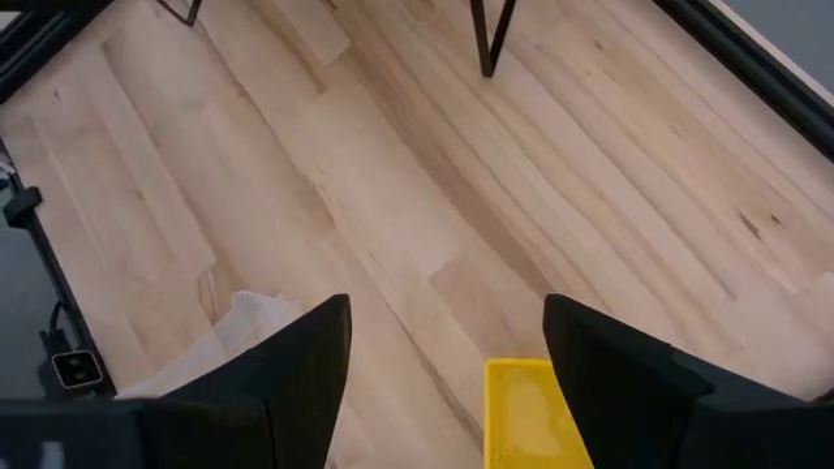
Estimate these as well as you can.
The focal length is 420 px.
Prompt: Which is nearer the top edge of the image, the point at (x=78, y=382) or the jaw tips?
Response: The jaw tips.

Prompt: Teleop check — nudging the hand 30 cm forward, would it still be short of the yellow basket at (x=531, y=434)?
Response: No.

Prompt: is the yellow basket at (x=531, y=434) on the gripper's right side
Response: Yes.

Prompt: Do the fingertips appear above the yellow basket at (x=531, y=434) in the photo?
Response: Yes.

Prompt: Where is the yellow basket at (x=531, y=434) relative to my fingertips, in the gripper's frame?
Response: Right: 9.5 cm, down: 24.2 cm, forward: 19.5 cm.

